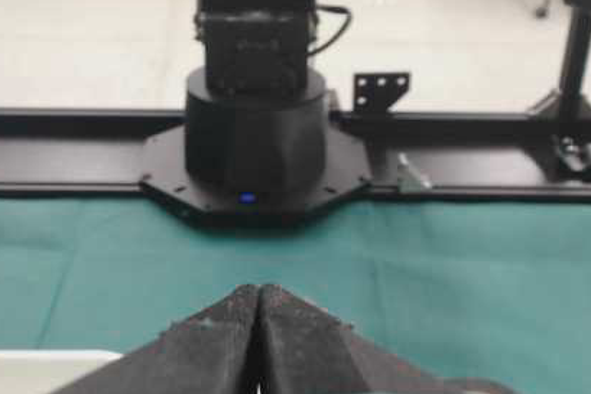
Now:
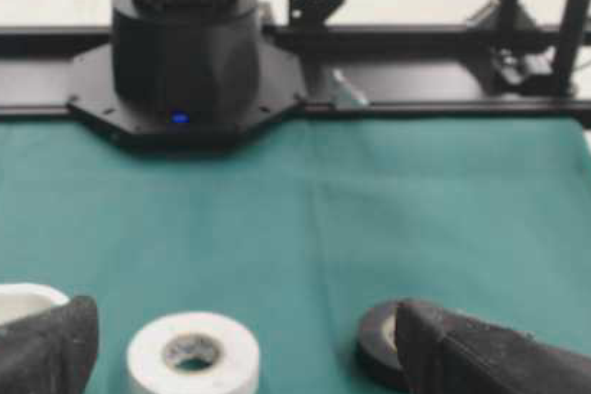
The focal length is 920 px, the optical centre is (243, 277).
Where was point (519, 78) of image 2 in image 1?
[582, 166]
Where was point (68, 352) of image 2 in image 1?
moved
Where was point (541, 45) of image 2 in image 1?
out of view
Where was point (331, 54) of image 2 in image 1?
[396, 139]
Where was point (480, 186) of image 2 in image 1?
[544, 270]
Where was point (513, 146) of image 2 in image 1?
[577, 231]
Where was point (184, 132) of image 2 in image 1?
[251, 210]
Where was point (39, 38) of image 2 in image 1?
[114, 119]
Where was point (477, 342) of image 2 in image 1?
on the gripper
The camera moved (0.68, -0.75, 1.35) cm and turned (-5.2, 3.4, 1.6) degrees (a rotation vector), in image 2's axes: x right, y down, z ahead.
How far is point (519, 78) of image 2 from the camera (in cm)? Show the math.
Same point in image 1: (582, 166)
Lens distortion: small
Without the rotation = (582, 166) rotated by (5.2, -3.4, -1.6) degrees = (522, 74)
Shift in y = 74 - 78 = -4 px, too small to triangulate
Depth ≈ 87.4 cm
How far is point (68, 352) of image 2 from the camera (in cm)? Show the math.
Same point in image 1: it moved, so can't triangulate
Depth ≈ 14.4 cm
